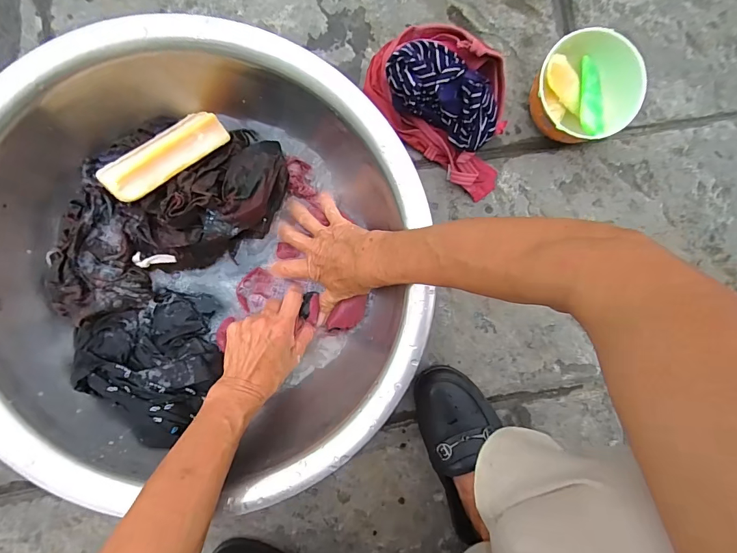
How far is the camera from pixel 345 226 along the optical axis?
16.61 inches

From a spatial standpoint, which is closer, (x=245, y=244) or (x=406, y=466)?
(x=245, y=244)

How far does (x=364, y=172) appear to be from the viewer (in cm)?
43.2

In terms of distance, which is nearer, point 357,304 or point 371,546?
point 357,304

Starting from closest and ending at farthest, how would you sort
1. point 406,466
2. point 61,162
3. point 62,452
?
1. point 62,452
2. point 61,162
3. point 406,466

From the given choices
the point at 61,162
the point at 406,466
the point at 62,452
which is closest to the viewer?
the point at 62,452

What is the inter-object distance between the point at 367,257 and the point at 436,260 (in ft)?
0.26

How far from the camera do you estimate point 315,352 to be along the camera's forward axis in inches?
17.92

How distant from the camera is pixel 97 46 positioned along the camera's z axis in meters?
0.33

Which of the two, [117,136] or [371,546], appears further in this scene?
[371,546]

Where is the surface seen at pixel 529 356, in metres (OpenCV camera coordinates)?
(0.202, 0.101, 0.500)

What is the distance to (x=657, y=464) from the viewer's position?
0.15m

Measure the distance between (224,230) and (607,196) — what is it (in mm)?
463

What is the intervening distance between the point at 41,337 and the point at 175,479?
8.72 inches

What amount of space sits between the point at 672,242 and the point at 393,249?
420 millimetres

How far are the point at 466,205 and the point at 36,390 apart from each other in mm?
486

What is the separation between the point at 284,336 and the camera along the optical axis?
0.40 meters

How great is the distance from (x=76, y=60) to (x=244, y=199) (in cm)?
17.2

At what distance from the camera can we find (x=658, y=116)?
50.0cm

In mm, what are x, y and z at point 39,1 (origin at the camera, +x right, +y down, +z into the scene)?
(-356, -298, 430)

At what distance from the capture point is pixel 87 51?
0.33 metres

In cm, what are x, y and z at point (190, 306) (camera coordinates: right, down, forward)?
(-19.3, 3.3, 43.0)

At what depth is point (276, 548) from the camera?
1.578ft
